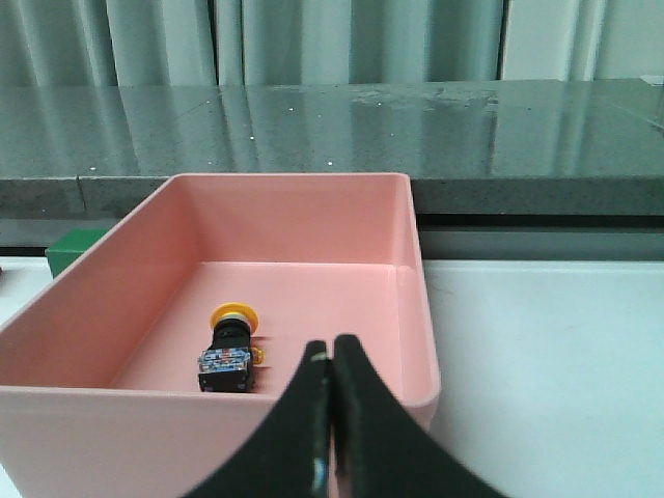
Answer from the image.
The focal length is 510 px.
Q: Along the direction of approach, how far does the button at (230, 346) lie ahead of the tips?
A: Approximately 22.7 centimeters
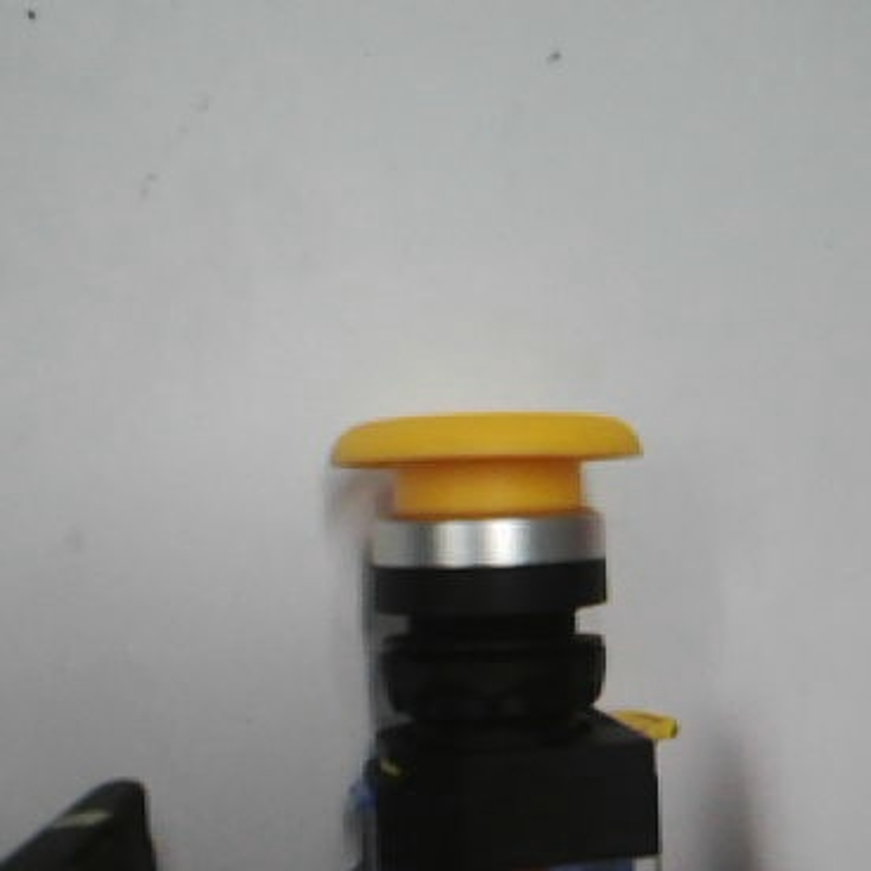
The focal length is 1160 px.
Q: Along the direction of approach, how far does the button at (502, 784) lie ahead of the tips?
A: Approximately 0.6 centimeters
